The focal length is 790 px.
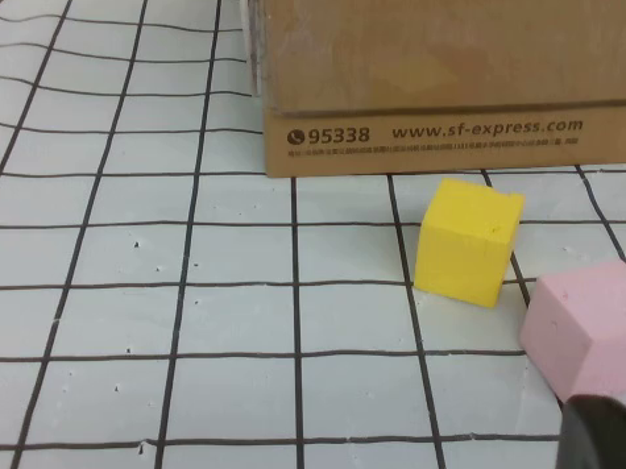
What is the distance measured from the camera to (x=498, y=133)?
1.298 ft

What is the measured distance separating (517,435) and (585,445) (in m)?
0.198

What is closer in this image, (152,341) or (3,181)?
(152,341)

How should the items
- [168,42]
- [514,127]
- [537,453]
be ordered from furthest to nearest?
1. [168,42]
2. [514,127]
3. [537,453]

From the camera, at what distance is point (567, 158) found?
41.2cm

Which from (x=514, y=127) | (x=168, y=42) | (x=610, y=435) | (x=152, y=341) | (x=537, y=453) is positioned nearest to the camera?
(x=610, y=435)

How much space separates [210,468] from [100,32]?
0.343 meters

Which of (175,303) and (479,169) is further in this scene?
(479,169)

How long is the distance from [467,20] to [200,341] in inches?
7.06

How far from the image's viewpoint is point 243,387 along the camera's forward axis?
0.302 m

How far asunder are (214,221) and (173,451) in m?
0.129

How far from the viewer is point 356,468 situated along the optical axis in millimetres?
276

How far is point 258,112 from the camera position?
454mm

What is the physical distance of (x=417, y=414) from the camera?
295mm

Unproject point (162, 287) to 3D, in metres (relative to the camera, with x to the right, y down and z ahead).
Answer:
(-0.065, 0.023, 0.343)

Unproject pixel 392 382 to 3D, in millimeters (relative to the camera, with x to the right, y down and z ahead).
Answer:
(30, 57, 305)

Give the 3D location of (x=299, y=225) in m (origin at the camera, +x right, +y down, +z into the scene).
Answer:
(-0.006, -0.004, 0.378)

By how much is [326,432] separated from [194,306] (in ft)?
0.276

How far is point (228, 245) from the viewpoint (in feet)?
1.201

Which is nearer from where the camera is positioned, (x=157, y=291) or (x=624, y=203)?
(x=157, y=291)

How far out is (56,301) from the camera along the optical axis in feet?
1.103

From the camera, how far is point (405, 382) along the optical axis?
306mm
